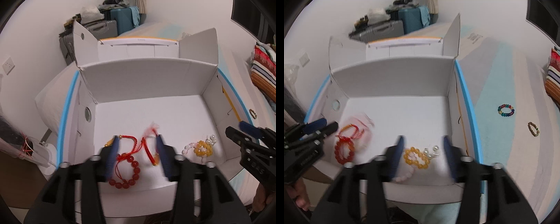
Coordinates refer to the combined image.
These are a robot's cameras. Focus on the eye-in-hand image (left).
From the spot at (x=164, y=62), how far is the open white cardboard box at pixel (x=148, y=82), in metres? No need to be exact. 0.06
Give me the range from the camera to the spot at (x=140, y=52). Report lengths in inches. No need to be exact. 15
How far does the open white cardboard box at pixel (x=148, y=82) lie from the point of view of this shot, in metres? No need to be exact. 0.24
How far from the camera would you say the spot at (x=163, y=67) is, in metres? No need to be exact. 0.21
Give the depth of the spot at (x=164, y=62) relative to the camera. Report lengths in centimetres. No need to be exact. 19
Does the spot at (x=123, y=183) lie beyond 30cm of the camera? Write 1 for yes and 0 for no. 0
